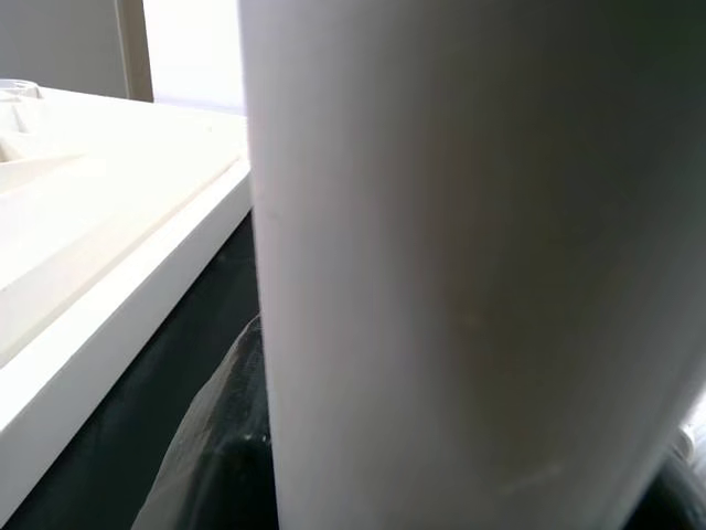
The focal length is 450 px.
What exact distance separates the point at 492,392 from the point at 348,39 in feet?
0.148

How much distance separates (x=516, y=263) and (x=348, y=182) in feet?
0.070

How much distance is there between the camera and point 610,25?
0.138 feet

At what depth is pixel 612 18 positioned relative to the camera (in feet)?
0.138

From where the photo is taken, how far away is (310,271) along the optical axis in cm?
5.9

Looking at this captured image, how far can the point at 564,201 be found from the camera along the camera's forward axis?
0.047 m

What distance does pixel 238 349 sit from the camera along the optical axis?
78mm

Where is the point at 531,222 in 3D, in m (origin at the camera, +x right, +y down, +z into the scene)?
(0.020, -0.004, 0.049)

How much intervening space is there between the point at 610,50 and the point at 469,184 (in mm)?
18

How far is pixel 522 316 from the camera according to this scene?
0.052m

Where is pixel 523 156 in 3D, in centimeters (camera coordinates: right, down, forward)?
(1.8, -1.0, 4.7)

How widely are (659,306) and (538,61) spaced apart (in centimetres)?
3.2

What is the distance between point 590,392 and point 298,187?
4.5cm

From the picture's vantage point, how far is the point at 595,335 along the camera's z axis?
52 millimetres

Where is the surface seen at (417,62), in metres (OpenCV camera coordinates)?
(0.007, -0.020, 0.047)

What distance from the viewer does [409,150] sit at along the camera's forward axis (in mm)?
49

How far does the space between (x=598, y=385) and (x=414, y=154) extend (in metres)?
0.036

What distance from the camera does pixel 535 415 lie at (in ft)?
0.185
